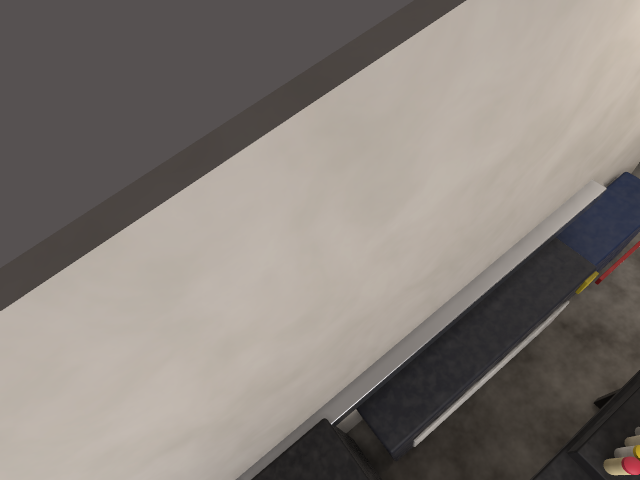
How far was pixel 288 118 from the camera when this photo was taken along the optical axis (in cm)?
68.9

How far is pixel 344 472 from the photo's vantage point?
1.94 meters

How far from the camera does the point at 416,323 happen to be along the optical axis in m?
2.20

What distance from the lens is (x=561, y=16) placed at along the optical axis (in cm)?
101.3

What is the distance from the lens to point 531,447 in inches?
114.22

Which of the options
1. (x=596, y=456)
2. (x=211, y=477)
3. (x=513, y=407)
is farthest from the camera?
(x=513, y=407)

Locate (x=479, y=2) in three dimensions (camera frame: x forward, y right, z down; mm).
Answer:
(790, 310, -462)

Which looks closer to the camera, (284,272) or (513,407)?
(284,272)

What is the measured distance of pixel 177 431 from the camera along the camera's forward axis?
1.24 meters

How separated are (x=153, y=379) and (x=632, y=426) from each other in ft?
7.72

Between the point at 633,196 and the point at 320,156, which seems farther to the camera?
the point at 633,196

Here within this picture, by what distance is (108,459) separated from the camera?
1091 mm

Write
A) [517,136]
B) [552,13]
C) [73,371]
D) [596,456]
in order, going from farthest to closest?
[596,456]
[517,136]
[552,13]
[73,371]

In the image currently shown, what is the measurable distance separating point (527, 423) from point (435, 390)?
51.66 inches

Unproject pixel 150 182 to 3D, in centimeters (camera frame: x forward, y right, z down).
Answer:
(67.2, -28.1, -9.5)

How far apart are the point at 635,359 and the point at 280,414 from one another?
9.376 feet

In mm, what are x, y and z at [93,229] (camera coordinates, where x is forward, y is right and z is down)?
(642, -358, -17)

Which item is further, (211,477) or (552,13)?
(211,477)

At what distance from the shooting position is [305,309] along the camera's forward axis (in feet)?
4.02

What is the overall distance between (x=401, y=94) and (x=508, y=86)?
0.44 metres

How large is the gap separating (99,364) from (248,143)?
53.6 cm

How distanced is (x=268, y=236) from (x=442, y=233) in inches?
33.97

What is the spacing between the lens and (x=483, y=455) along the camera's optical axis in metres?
2.93
